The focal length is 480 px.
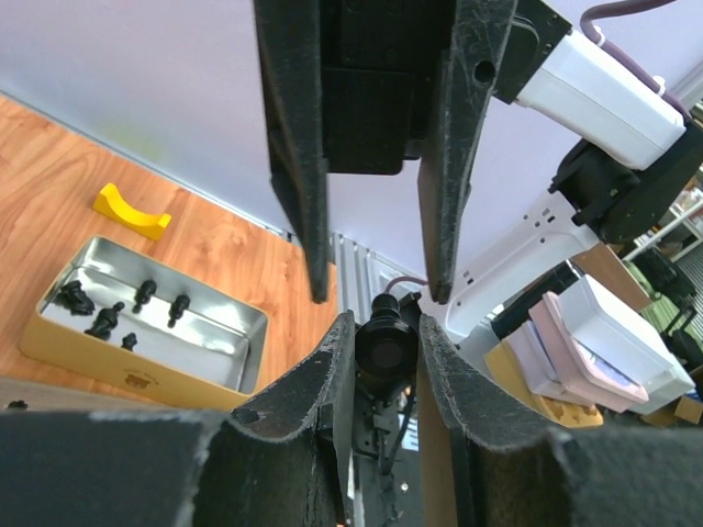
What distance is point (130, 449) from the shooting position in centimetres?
3.4

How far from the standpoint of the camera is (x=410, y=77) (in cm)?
18.9

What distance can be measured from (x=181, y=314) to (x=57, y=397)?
6.19 inches

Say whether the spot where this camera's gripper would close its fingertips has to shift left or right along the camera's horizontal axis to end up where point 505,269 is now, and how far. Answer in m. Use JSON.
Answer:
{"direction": "right", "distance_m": 0.150}

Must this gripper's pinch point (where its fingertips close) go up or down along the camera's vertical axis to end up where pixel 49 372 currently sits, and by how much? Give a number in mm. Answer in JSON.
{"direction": "down", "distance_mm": 71}

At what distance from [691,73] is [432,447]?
0.848m

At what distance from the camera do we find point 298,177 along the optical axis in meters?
0.163

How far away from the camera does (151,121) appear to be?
70.8 centimetres

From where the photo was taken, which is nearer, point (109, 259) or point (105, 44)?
point (109, 259)

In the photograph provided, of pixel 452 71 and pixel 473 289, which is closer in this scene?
pixel 452 71

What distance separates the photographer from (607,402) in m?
0.736

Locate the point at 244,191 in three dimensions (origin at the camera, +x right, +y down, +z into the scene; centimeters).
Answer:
(-17.0, -11.6, 78.5)

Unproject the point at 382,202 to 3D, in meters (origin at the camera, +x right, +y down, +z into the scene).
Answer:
(0.056, -0.105, 0.821)

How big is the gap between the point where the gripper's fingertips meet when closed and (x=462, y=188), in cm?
5.5

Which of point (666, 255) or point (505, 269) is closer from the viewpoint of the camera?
point (505, 269)

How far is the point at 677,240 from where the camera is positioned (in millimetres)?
4106

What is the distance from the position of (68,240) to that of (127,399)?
199mm

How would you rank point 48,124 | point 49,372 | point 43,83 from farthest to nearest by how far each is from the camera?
point 43,83 → point 48,124 → point 49,372

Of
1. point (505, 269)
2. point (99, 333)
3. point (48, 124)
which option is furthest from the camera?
point (48, 124)

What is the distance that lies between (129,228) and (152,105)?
224mm

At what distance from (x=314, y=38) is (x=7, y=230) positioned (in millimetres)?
448

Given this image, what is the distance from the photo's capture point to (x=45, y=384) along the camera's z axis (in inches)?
14.78

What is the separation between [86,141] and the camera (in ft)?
2.049

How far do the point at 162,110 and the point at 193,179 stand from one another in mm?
114

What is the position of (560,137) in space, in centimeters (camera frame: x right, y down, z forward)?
(33.8, -20.3, 74.0)

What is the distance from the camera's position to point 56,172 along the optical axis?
22.07 inches

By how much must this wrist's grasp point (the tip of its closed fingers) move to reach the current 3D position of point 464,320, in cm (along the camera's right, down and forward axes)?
(11.6, 4.5, 37.8)
